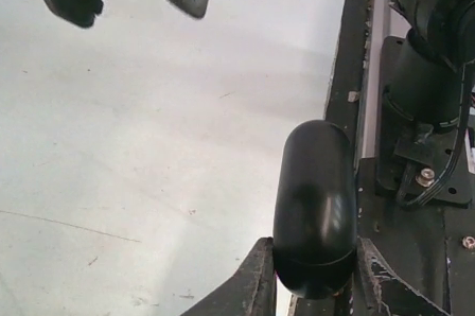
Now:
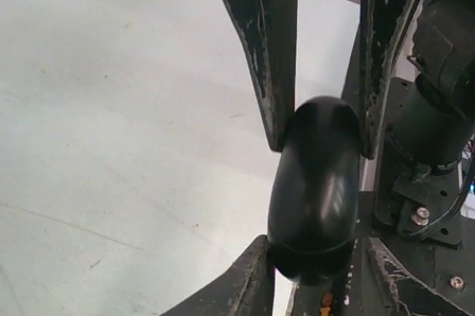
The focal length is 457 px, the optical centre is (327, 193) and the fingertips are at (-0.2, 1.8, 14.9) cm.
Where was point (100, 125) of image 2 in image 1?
[86, 121]
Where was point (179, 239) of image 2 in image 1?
[176, 227]
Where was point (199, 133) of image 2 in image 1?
[188, 117]
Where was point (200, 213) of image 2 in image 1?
[196, 199]
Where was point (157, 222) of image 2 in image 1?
[152, 212]
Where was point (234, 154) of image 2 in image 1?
[227, 135]
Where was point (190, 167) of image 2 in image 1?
[181, 153]
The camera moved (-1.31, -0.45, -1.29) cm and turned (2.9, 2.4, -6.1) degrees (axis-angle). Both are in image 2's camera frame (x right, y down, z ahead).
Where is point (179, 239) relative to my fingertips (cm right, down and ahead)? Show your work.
Same point in image 1: (176, 227)
Lens distortion: small
Without the rotation = (176, 227) rotated by (-2.9, -2.4, 6.1) degrees = (150, 233)
Disparity in x = 150 - 179 = -29 px
Pixels from centre = 150 - 327 = -177 px
Depth = (focal length × move right - pixels from centre × move ahead) / disparity = (457 × (-1.31) - (-177) × (-1.29)) / (-29) = (-598.67 - 228.33) / (-29) = -827 / (-29) = 28.5 cm
Right of the camera = (x - centre x) × depth / focal length = (179 - 327) × 28.5 / 457 = -9.2 cm
Down from the camera = (y - centre y) × depth / focal length = (239 - 193) × 28.5 / 457 = 2.9 cm
From the fingertips = (right, down, depth) - fingertips = (-9.2, 2.9, 28.5) - (-0.2, 1.8, 14.9) = (-9.0, 1.1, 13.6) cm
Between the fingers? no
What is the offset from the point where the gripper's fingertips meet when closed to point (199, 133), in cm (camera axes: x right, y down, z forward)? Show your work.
Same point in image 1: (188, 117)
Lens distortion: small
Without the rotation = (188, 117) rotated by (-2.9, -2.4, 6.1) degrees = (176, 124)
Disparity in x = 176 - 199 = -23 px
Pixels from centre = 176 - 327 = -151 px
Depth = (focal length × move right - pixels from centre × move ahead) / disparity = (457 × (-1.31) - (-151) × (-1.29)) / (-23) = (-598.67 - 194.79) / (-23) = -793.46 / (-23) = 34.5 cm
Right of the camera = (x - centre x) × depth / focal length = (199 - 327) × 34.5 / 457 = -9.7 cm
Down from the camera = (y - centre y) × depth / focal length = (133 - 193) × 34.5 / 457 = -4.5 cm
From the fingertips = (right, down, depth) - fingertips = (-9.7, -4.5, 34.5) - (-0.2, 1.8, 14.9) = (-9.5, -6.3, 19.6) cm
Between the fingers? no
